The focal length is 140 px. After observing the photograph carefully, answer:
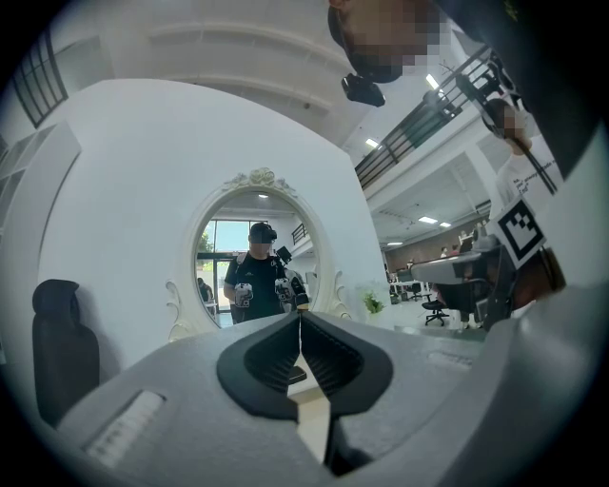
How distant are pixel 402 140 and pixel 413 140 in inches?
10.97

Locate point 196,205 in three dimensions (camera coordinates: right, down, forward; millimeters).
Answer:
(-373, -125, 427)

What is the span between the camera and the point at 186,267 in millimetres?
357

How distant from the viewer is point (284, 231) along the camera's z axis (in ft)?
1.933

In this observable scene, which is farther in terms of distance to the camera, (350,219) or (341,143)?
(341,143)

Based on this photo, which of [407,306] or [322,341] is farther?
[407,306]

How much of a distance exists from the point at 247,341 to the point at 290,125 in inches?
46.92

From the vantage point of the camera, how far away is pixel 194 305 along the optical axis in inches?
13.43

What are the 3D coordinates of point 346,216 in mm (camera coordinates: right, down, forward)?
(233, -136, 748)

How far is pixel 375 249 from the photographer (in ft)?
2.559

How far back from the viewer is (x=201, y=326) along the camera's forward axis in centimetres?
33.0

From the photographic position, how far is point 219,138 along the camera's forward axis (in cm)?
56.2

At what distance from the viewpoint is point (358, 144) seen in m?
4.134

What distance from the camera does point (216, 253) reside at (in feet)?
1.491

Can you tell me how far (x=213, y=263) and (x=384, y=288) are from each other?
631 mm

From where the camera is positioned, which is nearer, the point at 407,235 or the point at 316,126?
the point at 316,126

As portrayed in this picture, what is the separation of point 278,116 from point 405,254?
6106mm
